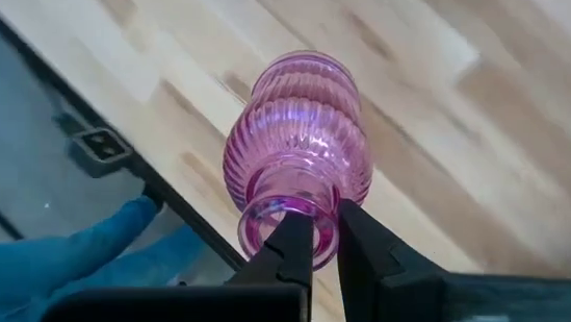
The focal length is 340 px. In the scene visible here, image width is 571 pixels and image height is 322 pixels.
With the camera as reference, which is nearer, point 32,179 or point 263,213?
point 263,213

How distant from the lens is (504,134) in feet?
0.944

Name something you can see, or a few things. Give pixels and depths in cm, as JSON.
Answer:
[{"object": "ribbed pink vase", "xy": [300, 149], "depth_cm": 12.2}]

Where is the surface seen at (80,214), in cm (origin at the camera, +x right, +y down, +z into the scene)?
(-97.8, 25.4, 161.6)

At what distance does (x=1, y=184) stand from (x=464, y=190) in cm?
217.1

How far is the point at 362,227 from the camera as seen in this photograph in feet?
0.274

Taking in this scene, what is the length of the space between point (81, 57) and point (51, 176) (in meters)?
1.517

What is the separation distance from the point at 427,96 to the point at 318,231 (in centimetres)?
24.3

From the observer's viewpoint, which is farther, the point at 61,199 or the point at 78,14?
the point at 61,199

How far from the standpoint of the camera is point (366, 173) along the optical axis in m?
0.133

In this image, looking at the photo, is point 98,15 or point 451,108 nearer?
point 451,108

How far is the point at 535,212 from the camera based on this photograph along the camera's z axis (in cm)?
29.5

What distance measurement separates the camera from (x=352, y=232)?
0.083 meters

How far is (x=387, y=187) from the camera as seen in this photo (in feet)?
1.076

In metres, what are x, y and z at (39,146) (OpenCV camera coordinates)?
(-1.164, -0.068, 1.596)

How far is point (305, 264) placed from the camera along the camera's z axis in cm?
6.5

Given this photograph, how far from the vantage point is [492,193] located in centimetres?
30.1

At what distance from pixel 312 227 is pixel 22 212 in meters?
2.159
